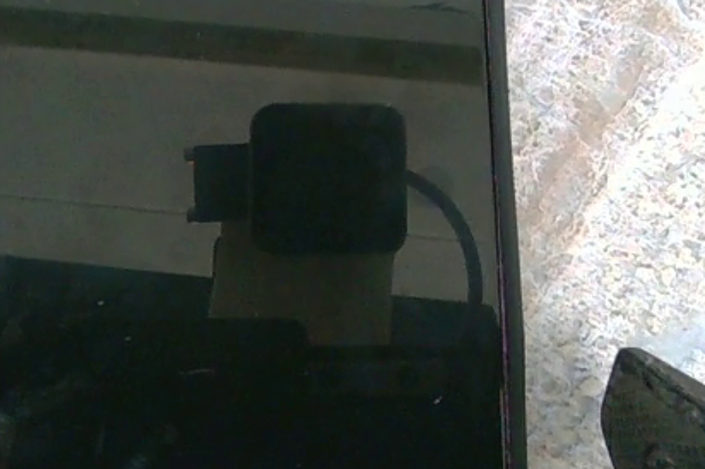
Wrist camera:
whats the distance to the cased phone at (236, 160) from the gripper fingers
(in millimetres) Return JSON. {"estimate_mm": 34}
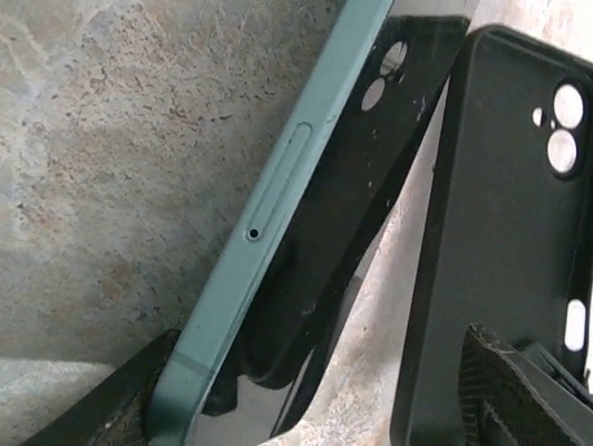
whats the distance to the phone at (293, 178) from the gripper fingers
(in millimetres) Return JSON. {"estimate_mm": 36}
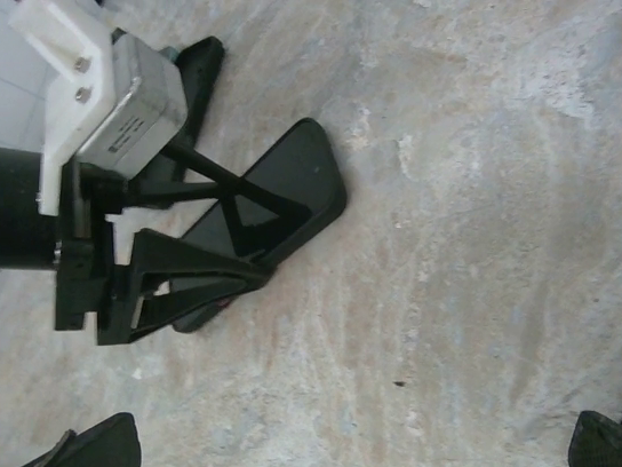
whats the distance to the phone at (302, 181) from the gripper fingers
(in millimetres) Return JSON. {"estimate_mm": 177}
